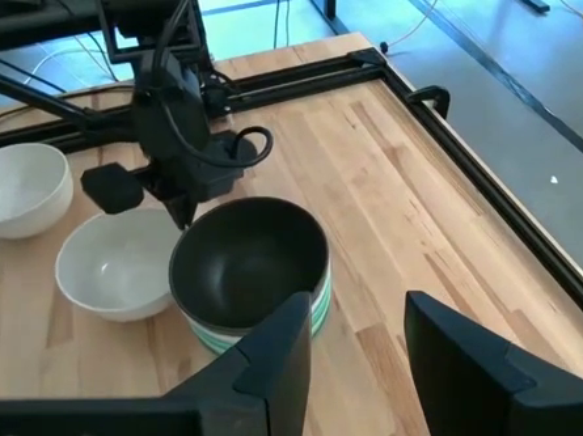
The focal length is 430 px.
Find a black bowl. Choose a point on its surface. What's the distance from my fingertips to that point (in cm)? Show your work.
Where the fingertips would meet: at (363, 309), depth ≈ 10.9 cm
Black bowl: at (252, 250), depth ≈ 46.6 cm
Forward = object depth - fingertip depth = 46.6 - 10.9 = 35.7 cm
Right of the fingertips ≈ -8.7 cm
Down from the fingertips ≈ -0.4 cm
Total distance = sqrt(forward^2 + right^2 + down^2) = sqrt(35.7^2 + (-8.7)^2 + (-0.4)^2) = 36.7 cm
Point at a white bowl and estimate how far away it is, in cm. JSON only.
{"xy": [9, 190], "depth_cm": 61.4}
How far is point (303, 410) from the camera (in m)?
0.09
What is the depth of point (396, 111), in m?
0.78
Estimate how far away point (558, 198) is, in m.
1.83
